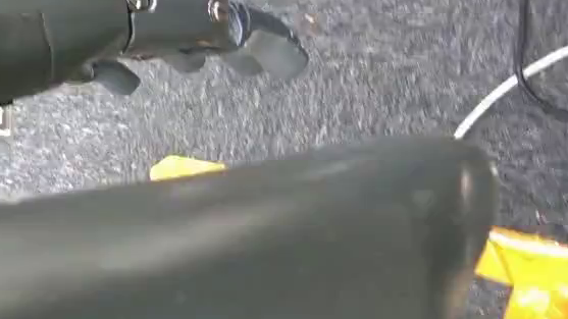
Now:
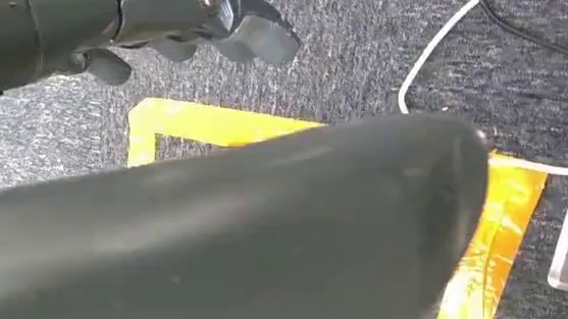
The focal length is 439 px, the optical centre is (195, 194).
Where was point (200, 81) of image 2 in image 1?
[225, 143]
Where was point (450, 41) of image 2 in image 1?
[487, 119]
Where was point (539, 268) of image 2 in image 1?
out of view
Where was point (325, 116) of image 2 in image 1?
hidden
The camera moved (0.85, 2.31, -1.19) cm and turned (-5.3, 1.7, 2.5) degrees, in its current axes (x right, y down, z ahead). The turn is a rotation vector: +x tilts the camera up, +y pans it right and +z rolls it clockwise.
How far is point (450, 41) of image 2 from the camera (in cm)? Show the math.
In image 1: (487, 119)
Lens distortion: small
Without the rotation = (487, 119) rotated by (5.3, -1.7, -2.5) degrees = (470, 66)
Shift in y = 66 - 41 = 25 px
Pixels from centre = 66 - 194 = -128 px
Depth = (focal length * move down - pixels from centre * move ahead) / shift = (439 * 2.31 - (-128) * (-1.19)) / 25 = (1014.09 - 152.32) / 25 = 861.77 / 25 = 34.5 cm
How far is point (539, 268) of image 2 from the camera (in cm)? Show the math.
In image 1: out of view, so can't triangulate
Estimated depth: about 34.0 cm
